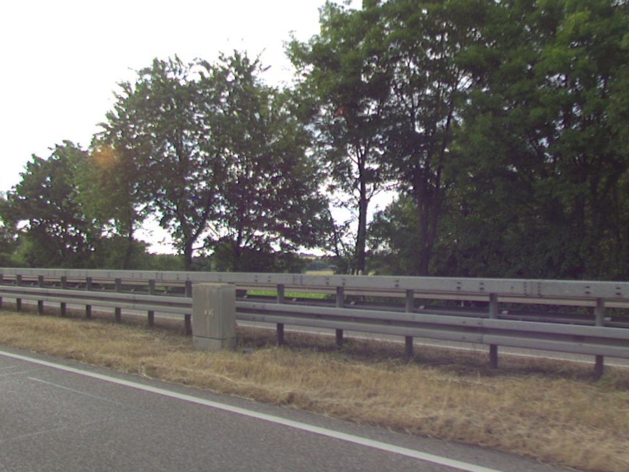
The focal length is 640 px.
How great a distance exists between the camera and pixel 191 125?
3018 centimetres

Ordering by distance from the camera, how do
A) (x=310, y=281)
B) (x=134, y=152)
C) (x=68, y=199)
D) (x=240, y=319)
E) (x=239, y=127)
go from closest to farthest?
(x=310, y=281), (x=240, y=319), (x=239, y=127), (x=134, y=152), (x=68, y=199)

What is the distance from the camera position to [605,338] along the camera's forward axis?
680cm

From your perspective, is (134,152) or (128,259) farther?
(128,259)

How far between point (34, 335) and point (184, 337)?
9.24 feet

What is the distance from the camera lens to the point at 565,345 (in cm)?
705

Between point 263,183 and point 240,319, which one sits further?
point 263,183

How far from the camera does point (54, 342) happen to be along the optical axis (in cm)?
1119

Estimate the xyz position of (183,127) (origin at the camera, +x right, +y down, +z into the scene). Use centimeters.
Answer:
(-596, -482, 2907)

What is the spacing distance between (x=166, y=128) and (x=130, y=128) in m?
2.96

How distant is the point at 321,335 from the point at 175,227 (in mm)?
26551

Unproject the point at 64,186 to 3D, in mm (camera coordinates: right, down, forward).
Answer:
(-13759, -2642, 35285)

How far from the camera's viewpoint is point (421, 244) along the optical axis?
2404 centimetres

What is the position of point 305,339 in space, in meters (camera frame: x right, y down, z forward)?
(-0.16, 1.84, 11.54)

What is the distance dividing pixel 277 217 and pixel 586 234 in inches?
598

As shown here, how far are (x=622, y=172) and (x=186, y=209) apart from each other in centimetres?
1800

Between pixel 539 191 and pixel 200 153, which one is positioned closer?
pixel 539 191

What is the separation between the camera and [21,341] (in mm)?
10964

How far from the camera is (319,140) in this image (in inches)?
978

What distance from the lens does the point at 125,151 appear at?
30324 mm

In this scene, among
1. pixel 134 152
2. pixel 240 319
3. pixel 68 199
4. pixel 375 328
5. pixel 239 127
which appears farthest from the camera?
pixel 68 199

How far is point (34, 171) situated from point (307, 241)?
22831mm

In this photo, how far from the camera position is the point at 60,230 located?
44.1m
